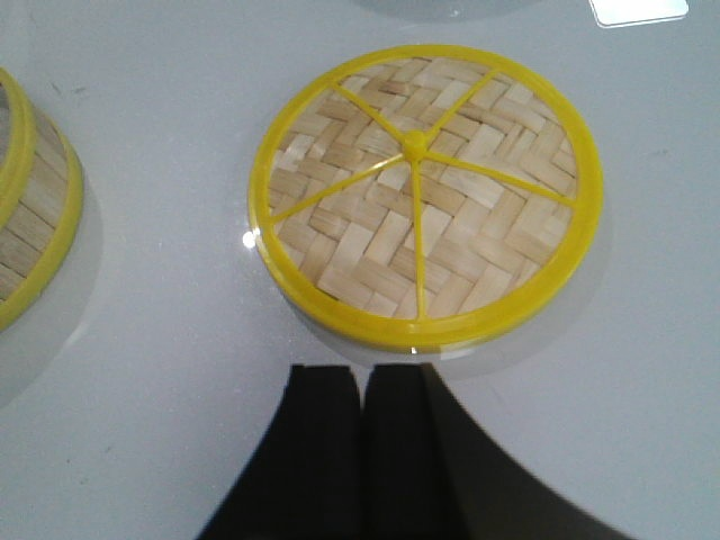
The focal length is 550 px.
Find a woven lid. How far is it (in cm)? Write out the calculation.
Position in the image: (425, 191)
Edge pixels: (250, 206), (599, 188)
Size in pixels = sqrt((599 - 250)^2 + (206 - 188)^2) = 349 px
Real size: about 21.3 cm
Distance = focal length * real size / size in pixels = 550 * 21.3 / 349 = 33.6 cm
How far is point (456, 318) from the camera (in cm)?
30.3
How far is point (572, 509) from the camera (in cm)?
7.0
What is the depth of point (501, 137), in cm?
33.7
